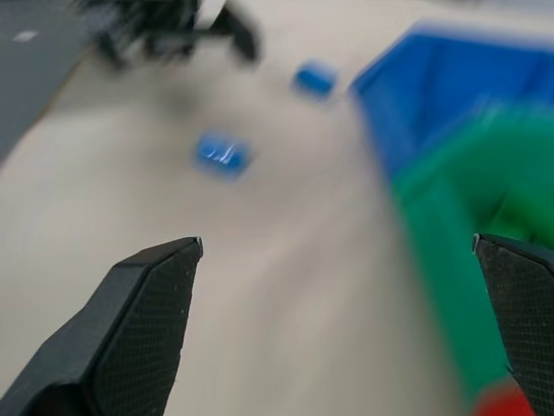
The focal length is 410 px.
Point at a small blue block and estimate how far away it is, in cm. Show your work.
Location: (316, 78)
Opposite edges: (299, 68), (334, 86)
Size in the image = sqrt((334 - 299)^2 + (86 - 68)^2) = 39 px
Actual size ≈ 3.5 cm
Distance = focal length * actual size / size in the image = 410 * 3.5 / 39 = 36.8 cm
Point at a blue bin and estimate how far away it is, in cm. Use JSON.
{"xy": [436, 78], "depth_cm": 31.4}
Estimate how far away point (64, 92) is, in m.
0.304
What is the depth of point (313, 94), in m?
0.355
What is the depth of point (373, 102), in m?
0.290
